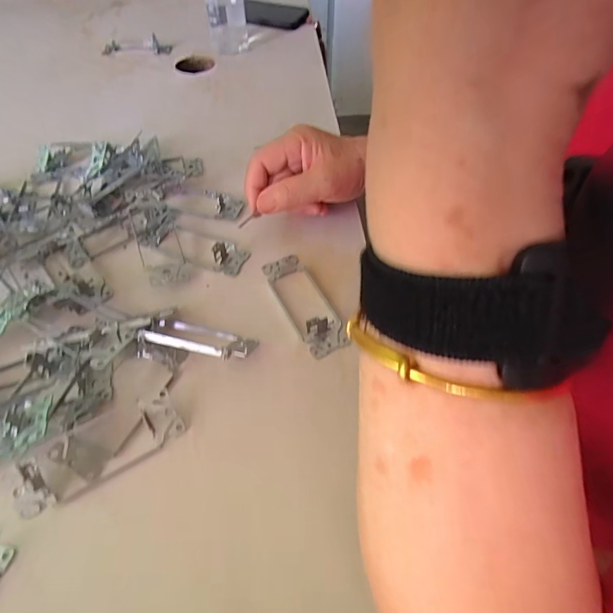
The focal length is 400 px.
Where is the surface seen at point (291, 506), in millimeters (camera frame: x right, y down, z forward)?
(-10, 126, 254)

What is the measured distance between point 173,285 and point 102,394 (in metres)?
0.104

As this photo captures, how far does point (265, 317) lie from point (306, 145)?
15.3 cm

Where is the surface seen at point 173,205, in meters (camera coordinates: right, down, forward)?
(-0.136, -0.103, 0.409)

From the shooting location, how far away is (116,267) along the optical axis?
0.362 m

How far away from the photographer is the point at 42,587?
0.744ft

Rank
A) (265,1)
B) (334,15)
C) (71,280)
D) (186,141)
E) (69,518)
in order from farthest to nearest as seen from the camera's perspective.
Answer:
(334,15), (265,1), (186,141), (71,280), (69,518)

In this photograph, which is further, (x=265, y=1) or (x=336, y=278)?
(x=265, y=1)

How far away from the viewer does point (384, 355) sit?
110mm

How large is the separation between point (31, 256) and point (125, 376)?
15.4cm

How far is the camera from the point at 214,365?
306 mm

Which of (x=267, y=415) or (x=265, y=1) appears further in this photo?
(x=265, y=1)

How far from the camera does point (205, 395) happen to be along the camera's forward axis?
0.292 m

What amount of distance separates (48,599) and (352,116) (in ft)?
5.581

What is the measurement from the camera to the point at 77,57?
64.0 centimetres

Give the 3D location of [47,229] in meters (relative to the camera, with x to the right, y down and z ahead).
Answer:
(-0.249, -0.074, 0.387)

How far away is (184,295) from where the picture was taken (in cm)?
34.1

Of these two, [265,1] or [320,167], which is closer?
[320,167]

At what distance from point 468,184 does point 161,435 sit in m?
0.259

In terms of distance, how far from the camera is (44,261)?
36.9cm

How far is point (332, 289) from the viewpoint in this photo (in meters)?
0.347

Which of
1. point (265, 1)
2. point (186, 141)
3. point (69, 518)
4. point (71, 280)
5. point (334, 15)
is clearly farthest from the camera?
point (334, 15)

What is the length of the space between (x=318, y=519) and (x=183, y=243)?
265 millimetres
